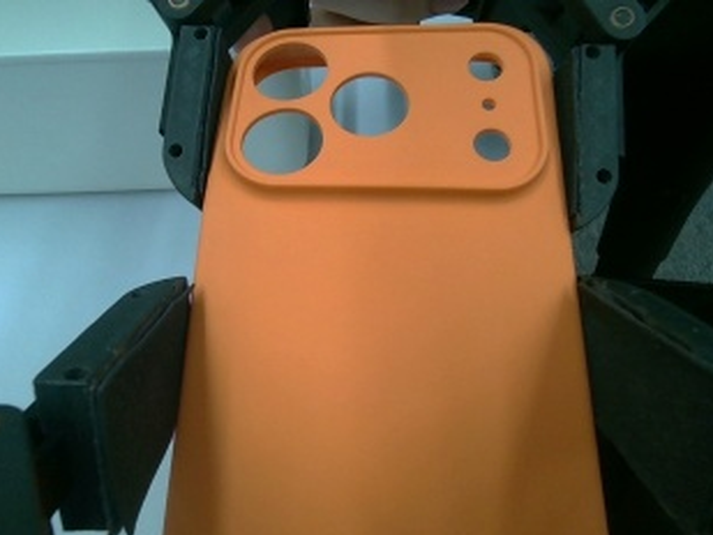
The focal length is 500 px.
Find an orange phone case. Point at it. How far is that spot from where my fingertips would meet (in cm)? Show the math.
Where the fingertips would meet: pixel (370, 310), depth ≈ 11.4 cm
Orange phone case: pixel (386, 416), depth ≈ 8.7 cm
Forward = object depth - fingertip depth = 8.7 - 11.4 = -2.7 cm
Right of the fingertips ≈ 0.1 cm
Down from the fingertips ≈ 1.7 cm
Straight-line distance = √(forward² + right² + down²) = √((-2.7)² + 0.1² + 1.7²) = 3.2 cm
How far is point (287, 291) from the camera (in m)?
0.093
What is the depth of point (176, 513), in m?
0.085
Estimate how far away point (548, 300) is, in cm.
9.0
